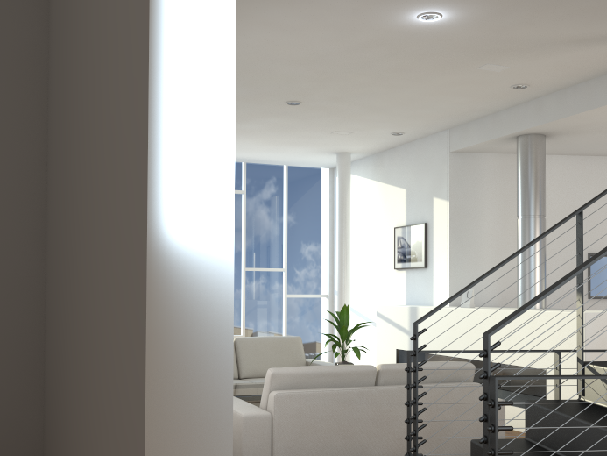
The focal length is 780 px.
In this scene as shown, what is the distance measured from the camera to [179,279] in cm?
116

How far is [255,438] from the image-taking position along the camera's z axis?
3903 millimetres

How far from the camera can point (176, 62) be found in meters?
1.18

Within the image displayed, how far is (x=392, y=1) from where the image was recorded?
3909 millimetres

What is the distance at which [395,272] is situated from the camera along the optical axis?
7661mm

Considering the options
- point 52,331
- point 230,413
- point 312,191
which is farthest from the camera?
point 312,191

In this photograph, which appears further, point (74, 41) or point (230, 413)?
point (74, 41)

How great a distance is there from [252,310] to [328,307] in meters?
0.91

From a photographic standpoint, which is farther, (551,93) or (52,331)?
(551,93)

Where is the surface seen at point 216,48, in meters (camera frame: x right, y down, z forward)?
(-0.13, -0.27, 1.21)

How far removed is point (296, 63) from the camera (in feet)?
16.3

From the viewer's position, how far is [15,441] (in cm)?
290

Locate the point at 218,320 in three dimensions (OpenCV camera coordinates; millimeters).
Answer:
(-129, 140, 1174)

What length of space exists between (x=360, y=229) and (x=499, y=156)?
6.45 feet

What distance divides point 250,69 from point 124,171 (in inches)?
153

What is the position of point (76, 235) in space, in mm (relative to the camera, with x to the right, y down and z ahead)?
(-583, 20, 1999)

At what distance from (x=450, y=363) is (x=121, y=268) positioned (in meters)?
3.37

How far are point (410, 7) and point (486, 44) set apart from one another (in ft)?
2.54

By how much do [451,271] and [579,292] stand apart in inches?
134

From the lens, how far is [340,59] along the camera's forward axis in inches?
192

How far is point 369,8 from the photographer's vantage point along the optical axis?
13.1ft

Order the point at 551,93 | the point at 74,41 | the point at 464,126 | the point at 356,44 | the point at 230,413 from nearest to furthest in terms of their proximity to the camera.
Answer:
the point at 230,413
the point at 74,41
the point at 356,44
the point at 551,93
the point at 464,126

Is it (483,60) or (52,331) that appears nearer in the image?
(52,331)
